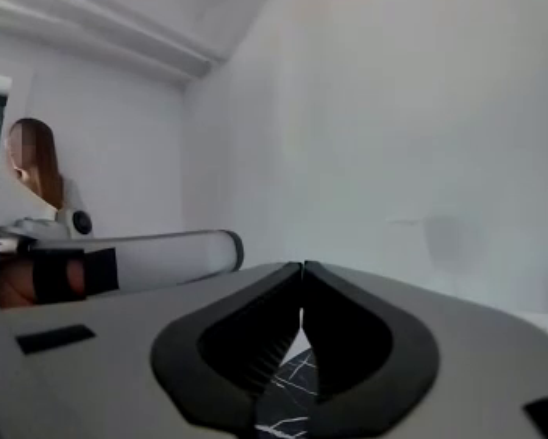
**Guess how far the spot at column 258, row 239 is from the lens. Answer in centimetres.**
119.5 centimetres

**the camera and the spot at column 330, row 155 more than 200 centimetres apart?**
no

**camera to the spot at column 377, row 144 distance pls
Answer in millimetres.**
758 millimetres

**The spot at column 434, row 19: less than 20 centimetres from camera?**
no

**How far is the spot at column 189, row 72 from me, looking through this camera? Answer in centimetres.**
131.5 centimetres

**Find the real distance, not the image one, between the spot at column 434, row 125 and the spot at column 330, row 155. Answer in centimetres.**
40.6 centimetres

